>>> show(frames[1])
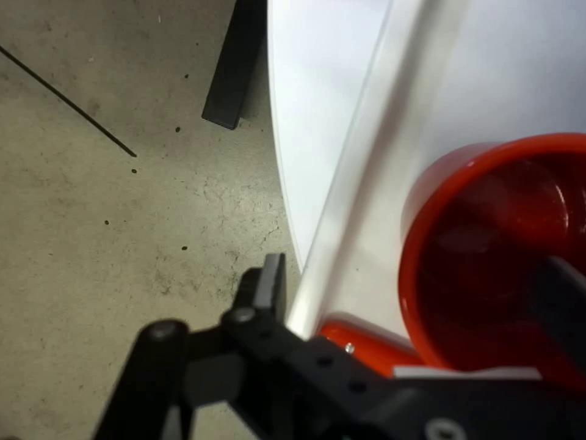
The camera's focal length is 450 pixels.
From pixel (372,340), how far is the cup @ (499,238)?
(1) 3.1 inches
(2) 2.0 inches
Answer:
1
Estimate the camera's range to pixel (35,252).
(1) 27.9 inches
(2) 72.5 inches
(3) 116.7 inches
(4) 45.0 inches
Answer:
4
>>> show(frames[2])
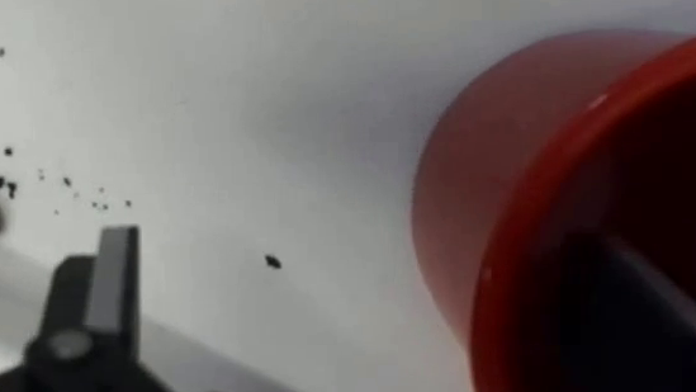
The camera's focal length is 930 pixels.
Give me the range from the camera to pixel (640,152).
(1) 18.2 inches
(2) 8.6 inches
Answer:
2
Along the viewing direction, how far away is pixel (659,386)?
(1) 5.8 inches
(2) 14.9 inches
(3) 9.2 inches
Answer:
1
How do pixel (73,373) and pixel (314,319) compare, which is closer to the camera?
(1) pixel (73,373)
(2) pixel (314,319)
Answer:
1
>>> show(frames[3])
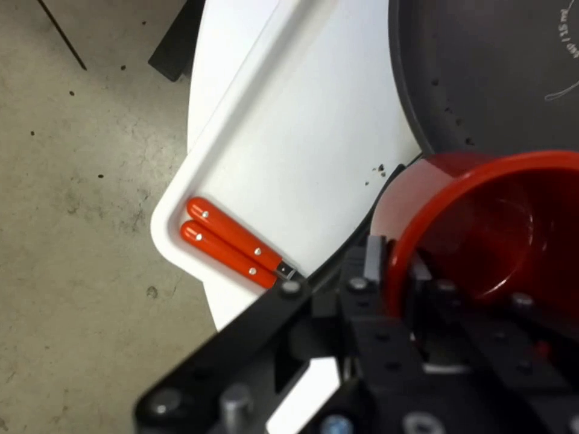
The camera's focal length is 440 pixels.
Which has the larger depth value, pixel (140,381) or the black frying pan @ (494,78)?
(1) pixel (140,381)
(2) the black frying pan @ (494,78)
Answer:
1
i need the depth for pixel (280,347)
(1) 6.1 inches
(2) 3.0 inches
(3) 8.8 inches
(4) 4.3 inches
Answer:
4
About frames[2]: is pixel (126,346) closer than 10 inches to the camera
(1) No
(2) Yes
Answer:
2
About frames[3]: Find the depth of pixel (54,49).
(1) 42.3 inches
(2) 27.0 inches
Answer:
1
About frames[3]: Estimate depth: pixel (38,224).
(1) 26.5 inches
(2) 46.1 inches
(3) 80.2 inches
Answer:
2
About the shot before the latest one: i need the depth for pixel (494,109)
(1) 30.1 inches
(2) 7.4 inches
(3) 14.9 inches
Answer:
2
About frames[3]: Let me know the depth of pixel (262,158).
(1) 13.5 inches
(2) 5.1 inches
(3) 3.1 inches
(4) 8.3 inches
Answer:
1
